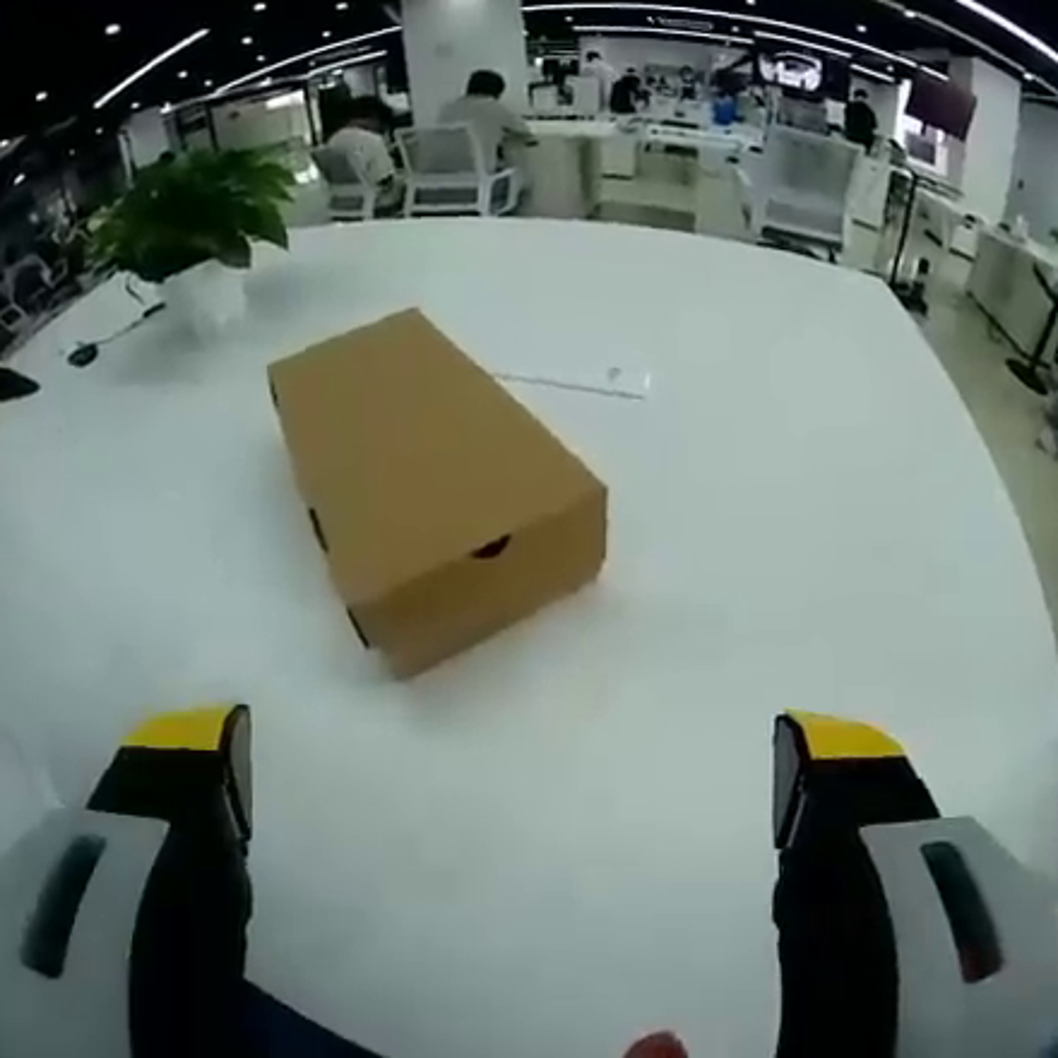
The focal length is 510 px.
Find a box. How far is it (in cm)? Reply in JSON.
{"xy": [455, 518], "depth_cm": 27.1}
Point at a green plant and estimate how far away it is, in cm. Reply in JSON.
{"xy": [200, 205], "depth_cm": 57.2}
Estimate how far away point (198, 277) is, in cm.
64.9
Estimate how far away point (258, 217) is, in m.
0.649
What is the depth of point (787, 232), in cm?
176.9
